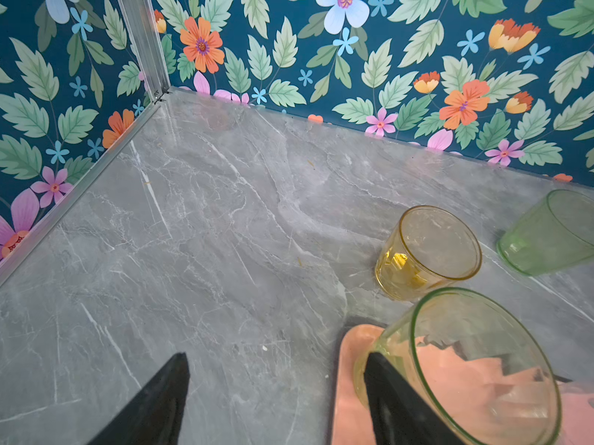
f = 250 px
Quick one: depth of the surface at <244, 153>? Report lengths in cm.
It's 42.8 centimetres away.
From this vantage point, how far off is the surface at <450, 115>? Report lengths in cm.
49.3 centimetres or so.
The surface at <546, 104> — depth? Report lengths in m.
Its depth is about 0.455 metres.
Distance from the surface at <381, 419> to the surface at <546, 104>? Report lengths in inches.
Approximately 23.3 inches.
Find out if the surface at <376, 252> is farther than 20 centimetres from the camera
Yes
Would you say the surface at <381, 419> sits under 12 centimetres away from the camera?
Yes
